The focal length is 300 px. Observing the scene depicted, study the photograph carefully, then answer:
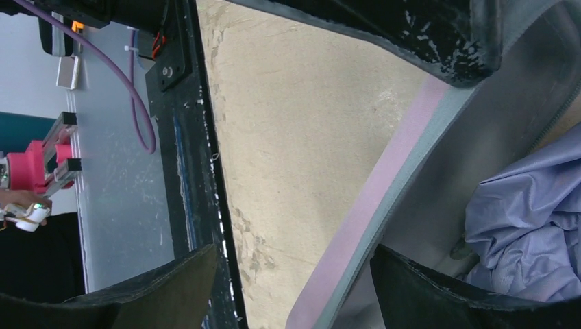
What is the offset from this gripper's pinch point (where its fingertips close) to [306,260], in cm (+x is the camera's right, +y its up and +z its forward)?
(1.1, -4.1, 10.3)

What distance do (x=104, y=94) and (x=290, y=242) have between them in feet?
1.65

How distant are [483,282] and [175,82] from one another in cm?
37.1

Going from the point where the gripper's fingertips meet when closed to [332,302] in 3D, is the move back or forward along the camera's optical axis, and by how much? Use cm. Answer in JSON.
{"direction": "back", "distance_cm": 3.5}

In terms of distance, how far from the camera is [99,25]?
1.076ft

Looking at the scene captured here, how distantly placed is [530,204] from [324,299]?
7.8cm

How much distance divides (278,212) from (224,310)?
0.474 ft

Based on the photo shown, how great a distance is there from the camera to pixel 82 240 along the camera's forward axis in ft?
2.28

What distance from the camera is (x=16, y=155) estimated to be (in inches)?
32.02

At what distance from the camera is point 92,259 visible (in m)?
0.64

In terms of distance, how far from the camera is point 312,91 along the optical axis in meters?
0.24

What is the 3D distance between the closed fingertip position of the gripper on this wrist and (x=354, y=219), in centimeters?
4.9

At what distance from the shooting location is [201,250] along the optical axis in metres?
0.12

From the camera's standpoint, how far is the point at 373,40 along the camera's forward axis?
0.255 feet

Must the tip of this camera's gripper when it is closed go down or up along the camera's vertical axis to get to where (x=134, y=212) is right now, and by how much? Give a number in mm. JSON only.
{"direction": "down", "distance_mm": 34}

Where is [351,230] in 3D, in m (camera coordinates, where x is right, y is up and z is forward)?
(0.020, -0.022, 0.107)

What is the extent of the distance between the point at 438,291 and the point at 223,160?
0.896 ft

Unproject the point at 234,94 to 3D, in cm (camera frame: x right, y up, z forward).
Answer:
(-6.3, 7.6, 30.5)

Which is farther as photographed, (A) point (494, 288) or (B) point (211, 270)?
(B) point (211, 270)

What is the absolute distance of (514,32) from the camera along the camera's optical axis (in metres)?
0.07

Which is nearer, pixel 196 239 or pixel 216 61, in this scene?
pixel 216 61

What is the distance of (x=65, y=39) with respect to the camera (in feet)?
2.12

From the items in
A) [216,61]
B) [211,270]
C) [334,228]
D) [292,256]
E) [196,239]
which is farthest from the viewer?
[196,239]

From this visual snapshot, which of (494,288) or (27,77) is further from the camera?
(27,77)

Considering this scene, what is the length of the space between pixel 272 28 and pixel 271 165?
123 mm

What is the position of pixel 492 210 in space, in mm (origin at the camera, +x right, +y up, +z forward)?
(70, -15, 104)

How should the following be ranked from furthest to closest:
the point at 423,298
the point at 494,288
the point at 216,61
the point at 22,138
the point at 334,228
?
1. the point at 22,138
2. the point at 216,61
3. the point at 334,228
4. the point at 494,288
5. the point at 423,298
